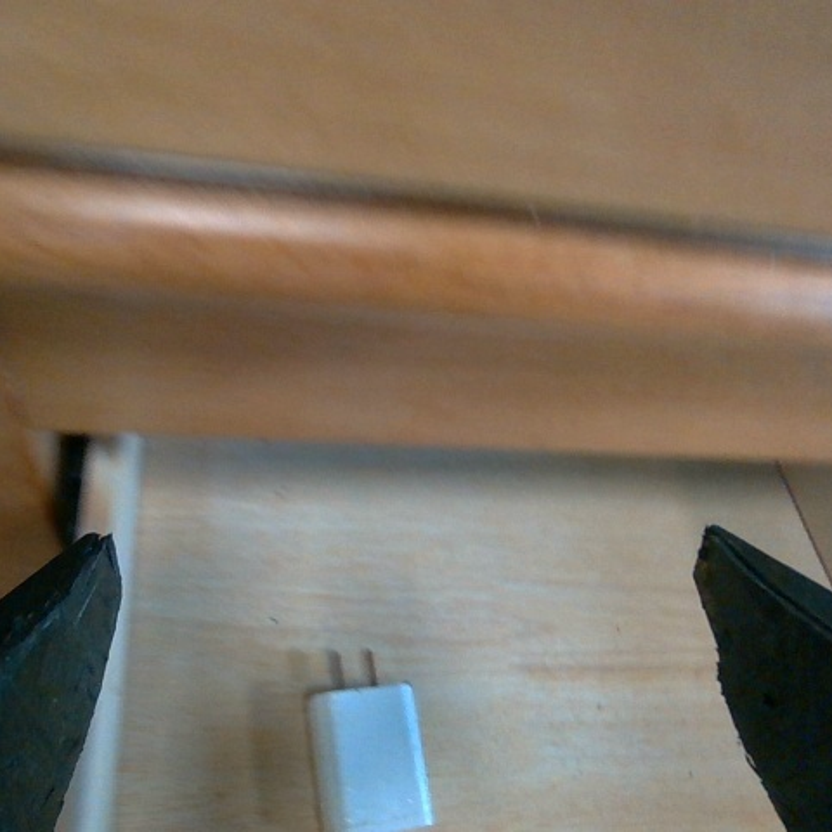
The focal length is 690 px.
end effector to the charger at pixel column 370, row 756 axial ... 78 millimeters.
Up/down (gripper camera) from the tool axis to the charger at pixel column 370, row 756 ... Down.
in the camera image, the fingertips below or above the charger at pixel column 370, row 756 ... Above.
